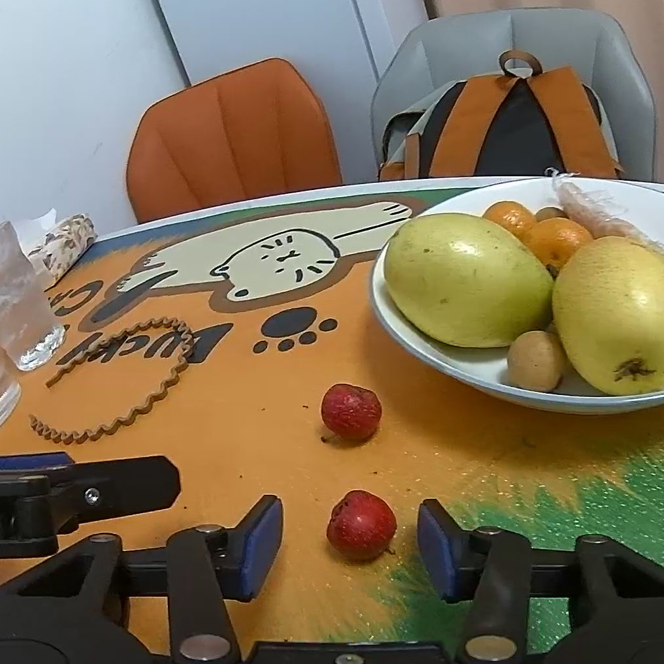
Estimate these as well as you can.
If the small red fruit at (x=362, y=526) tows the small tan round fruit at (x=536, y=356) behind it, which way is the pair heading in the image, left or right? Left.
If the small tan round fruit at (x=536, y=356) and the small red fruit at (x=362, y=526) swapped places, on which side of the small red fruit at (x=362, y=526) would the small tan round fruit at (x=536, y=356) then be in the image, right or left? Left.
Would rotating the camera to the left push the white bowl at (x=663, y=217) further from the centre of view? Yes.
